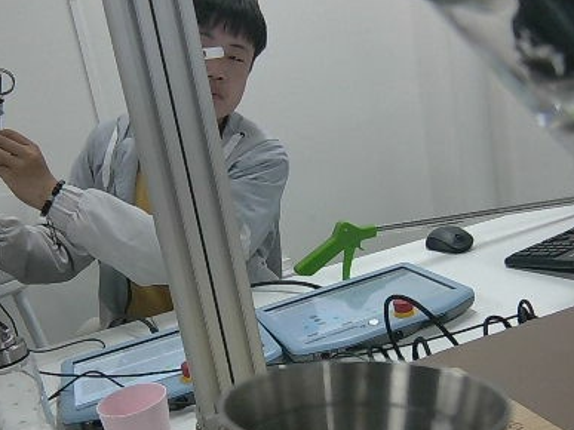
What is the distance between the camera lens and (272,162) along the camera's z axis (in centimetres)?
138.1

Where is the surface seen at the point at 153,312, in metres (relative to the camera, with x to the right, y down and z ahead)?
(-0.267, 0.195, 1.377)

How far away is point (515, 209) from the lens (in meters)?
1.396

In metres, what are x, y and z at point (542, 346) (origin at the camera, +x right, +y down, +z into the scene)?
(0.244, 0.125, 0.646)

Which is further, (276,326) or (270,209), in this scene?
(270,209)

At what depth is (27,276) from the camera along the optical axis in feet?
4.230

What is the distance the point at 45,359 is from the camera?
1135 millimetres

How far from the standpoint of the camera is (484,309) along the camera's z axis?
3.348 feet

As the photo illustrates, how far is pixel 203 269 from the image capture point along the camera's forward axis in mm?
550

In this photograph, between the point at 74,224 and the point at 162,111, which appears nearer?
the point at 162,111

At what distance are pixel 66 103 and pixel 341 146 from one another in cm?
102.7

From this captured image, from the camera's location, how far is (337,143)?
2722 millimetres

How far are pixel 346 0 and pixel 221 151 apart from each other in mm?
2268

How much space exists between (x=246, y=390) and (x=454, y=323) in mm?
777

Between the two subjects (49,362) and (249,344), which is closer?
(249,344)

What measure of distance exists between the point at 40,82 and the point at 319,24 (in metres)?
1.017

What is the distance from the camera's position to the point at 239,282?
56.2cm

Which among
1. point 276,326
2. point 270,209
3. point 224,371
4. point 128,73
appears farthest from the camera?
point 270,209

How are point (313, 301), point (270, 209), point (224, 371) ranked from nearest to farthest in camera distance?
point (224, 371) → point (313, 301) → point (270, 209)

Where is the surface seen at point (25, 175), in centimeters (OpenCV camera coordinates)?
(-41.3, -6.1, 111.1)

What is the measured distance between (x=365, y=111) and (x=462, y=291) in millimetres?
1804

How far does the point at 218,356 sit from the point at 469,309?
22.54 inches

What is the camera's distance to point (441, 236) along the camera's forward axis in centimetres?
134.7
